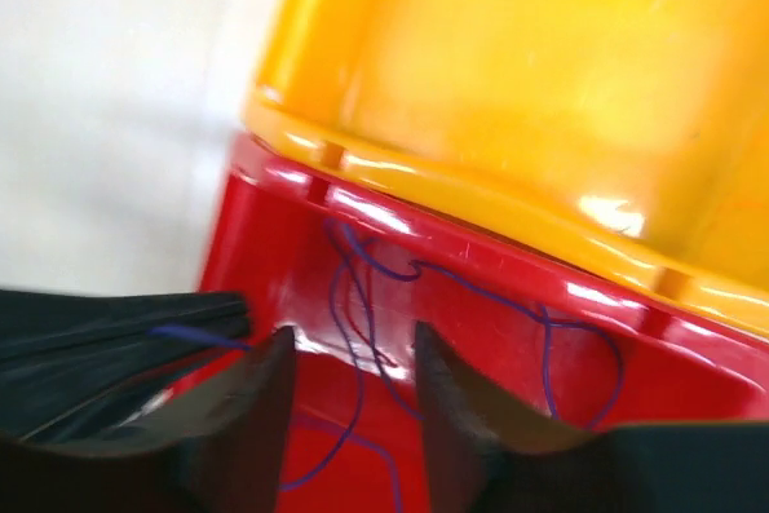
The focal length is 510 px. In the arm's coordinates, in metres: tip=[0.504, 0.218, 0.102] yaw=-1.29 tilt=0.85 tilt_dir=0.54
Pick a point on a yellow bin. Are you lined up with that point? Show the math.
Yellow bin: pixel (580, 106)
Where the gripper would land if lowered vertically: (404, 304)
Offset right in the image ≈ 0.067 m
Offset up in the image ≈ 0.074 m
Image right, in the arm's axes = (cos(yaw), sin(yaw)) = (cos(-1.29), sin(-1.29)) = (0.277, -0.961)
Image up, in the arm's axes = (-sin(yaw), cos(yaw)) = (0.961, 0.277)
Move = offset right × image right + offset up × image up = 0.067 × (0.277, -0.961) + 0.074 × (0.961, 0.277) = (0.090, -0.044) m
Goal = tip + move = (0.504, 0.218) + (0.090, -0.044) = (0.594, 0.174) m
Distance to move = √(0.090² + (-0.044)²) = 0.100 m
Lined up (within 0.02 m)? 0.100 ≥ 0.02, so no
